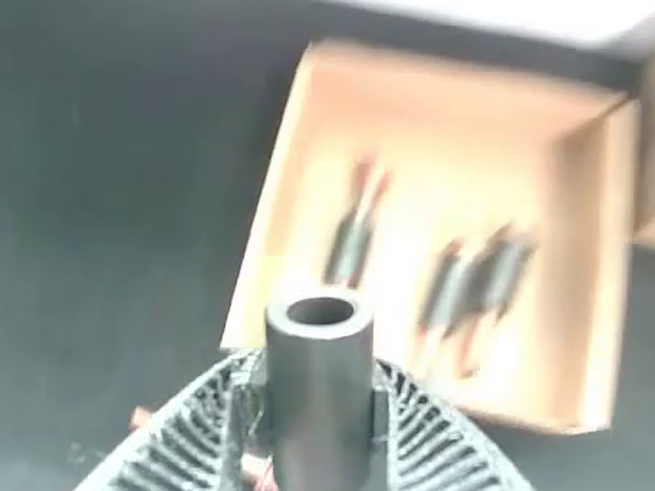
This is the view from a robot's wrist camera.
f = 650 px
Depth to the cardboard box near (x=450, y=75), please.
12.3 in
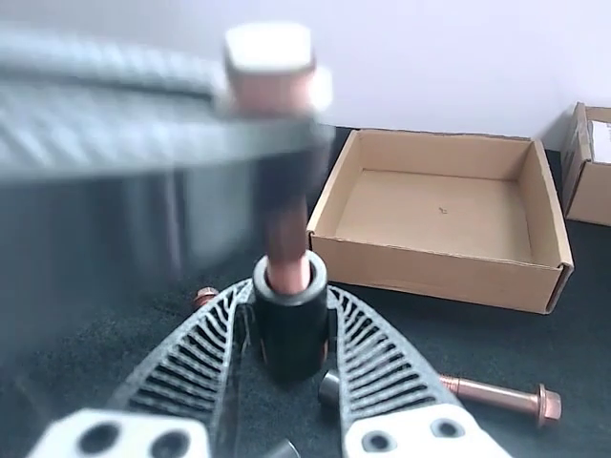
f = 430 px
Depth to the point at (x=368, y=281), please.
11.4 in
